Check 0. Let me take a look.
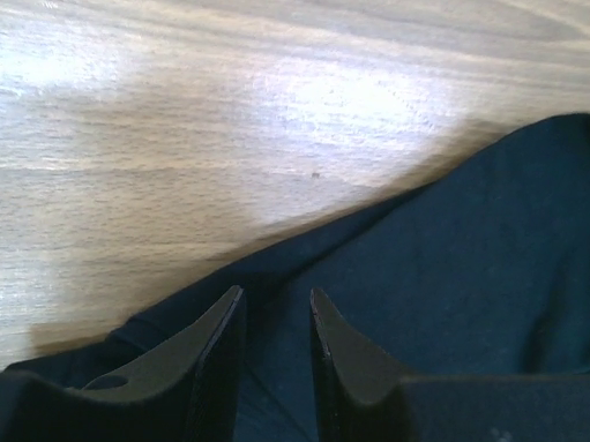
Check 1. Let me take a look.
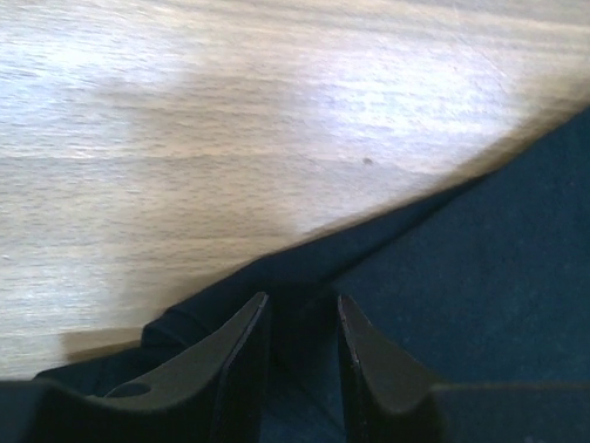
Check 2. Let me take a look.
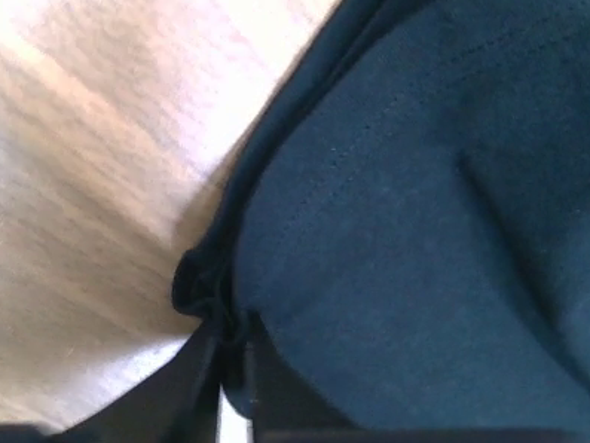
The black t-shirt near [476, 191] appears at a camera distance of 169 millimetres.
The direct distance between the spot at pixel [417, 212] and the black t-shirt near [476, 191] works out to 20 millimetres.
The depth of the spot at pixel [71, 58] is 121 millimetres.
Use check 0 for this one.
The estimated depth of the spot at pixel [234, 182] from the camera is 166 millimetres.
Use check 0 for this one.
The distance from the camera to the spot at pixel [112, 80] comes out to 147 millimetres.
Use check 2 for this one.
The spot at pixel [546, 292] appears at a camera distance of 184 millimetres.
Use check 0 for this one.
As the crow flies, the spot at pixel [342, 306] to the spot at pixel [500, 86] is 115 millimetres.
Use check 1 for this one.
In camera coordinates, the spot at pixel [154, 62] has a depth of 141 millimetres.
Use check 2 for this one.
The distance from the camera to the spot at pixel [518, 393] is 200 millimetres.
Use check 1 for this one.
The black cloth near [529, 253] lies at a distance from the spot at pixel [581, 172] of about 37 millimetres.
